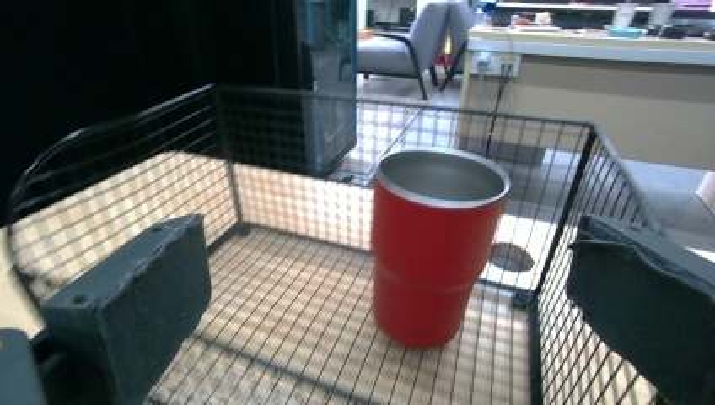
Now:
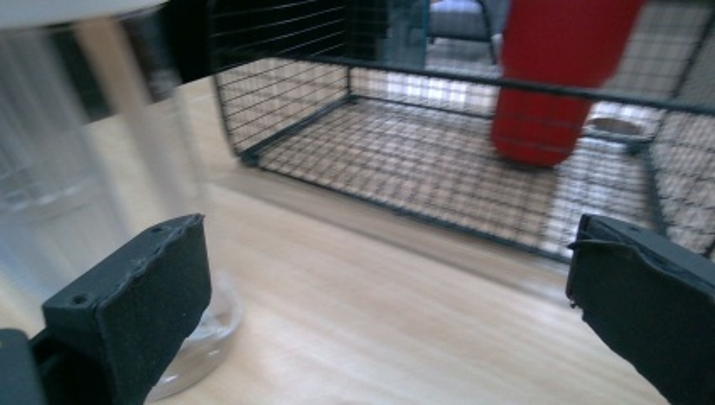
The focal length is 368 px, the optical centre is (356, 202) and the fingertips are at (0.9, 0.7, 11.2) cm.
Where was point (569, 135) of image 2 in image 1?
[449, 325]
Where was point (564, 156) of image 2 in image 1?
[449, 337]
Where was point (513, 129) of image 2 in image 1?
[393, 320]
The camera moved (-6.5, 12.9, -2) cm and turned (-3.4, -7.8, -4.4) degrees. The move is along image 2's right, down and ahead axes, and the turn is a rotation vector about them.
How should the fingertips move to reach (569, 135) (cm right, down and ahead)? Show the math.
Match in image 1: (449, 325)
Lens distortion: small
Without the rotation = (449, 325) rotated by (3.4, 7.8, 4.4) degrees = (493, 315)
Disparity in y = 315 - 135 = 180 px
Pixels from centre = 315 - 202 = 113 px
Depth = (focal length · move down - pixels from centre · move ahead) / disparity = (368 · 12.9 - 113 · (-2)) / 180 = (4747.2 - (-226)) / 180 = 4973.2 / 180 = 27.6 cm
Right of the camera = (x - centre x) · depth / focal length = (569 - 356) · 27.6 / 368 = 16.0 cm
Down from the camera = (y - centre y) · depth / focal length = (135 - 202) · 27.6 / 368 = -5.0 cm
From the fingertips = (right, down, depth) - fingertips = (16.0, -5.0, 27.6) - (0.9, 0.7, 11.2) = (15.1, -5.7, 16.4) cm
Between the fingers? no
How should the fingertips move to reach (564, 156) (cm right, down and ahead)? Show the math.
Match in image 1: (449, 337)
Lens distortion: small
Without the rotation = (449, 337) rotated by (3.4, 7.8, 4.4) degrees = (492, 327)
Disparity in y = 327 - 156 = 171 px
Pixels from centre = 327 - 202 = 125 px
Depth = (focal length · move down - pixels from centre · move ahead) / disparity = (368 · 12.9 - 125 · (-2)) / 171 = (4747.2 - (-250)) / 171 = 4997.2 / 171 = 29.2 cm
Right of the camera = (x - centre x) · depth / focal length = (564 - 356) · 29.2 / 368 = 16.5 cm
Down from the camera = (y - centre y) · depth / focal length = (156 - 202) · 29.2 / 368 = -3.6 cm
From the fingertips = (right, down, depth) - fingertips = (16.5, -3.6, 29.2) - (0.9, 0.7, 11.2) = (15.6, -4.3, 18.0) cm
Between the fingers? no
